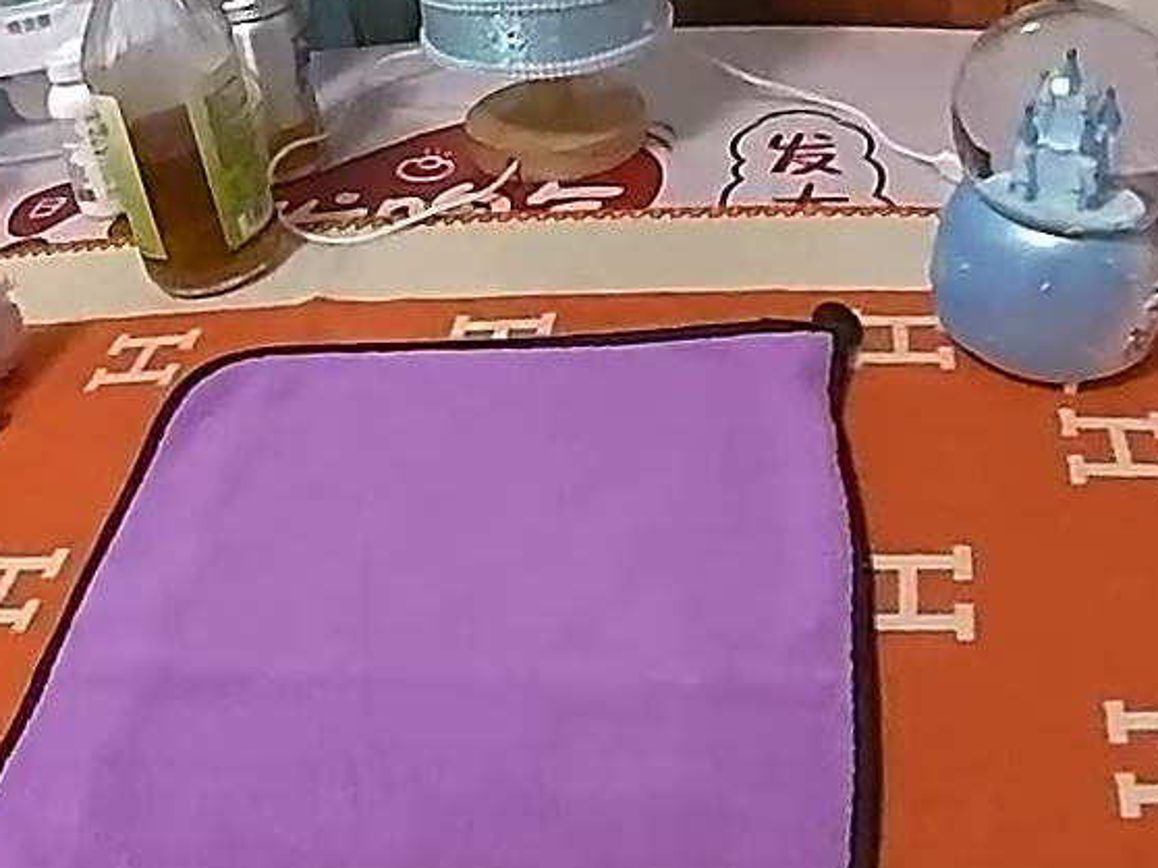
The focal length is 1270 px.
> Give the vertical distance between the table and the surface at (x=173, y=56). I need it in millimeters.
126 mm.
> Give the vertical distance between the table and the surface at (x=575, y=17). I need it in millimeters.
93 mm.
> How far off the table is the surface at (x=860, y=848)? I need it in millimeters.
0 mm.
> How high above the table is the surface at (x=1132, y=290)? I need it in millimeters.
49 mm.
